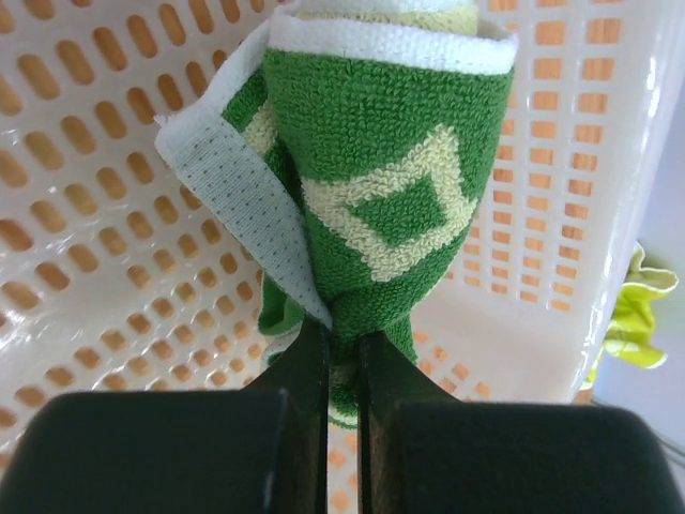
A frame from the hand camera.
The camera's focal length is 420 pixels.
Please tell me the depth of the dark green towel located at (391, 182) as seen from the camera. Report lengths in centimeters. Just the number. 8.8
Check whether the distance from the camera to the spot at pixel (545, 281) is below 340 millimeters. yes
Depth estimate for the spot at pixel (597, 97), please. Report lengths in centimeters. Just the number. 14.7
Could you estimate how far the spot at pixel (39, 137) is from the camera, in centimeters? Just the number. 10.7
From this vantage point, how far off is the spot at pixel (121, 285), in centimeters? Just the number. 13.6
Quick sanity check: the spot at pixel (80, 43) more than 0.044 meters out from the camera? yes
